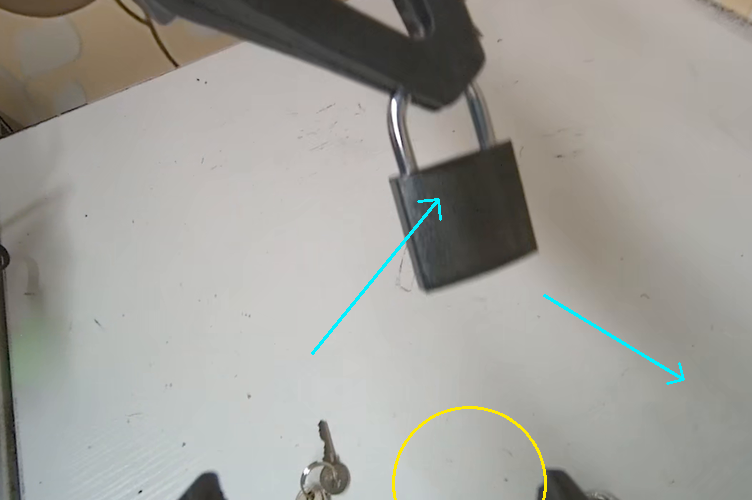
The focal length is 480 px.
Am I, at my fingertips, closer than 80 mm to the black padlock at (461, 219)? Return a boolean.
true
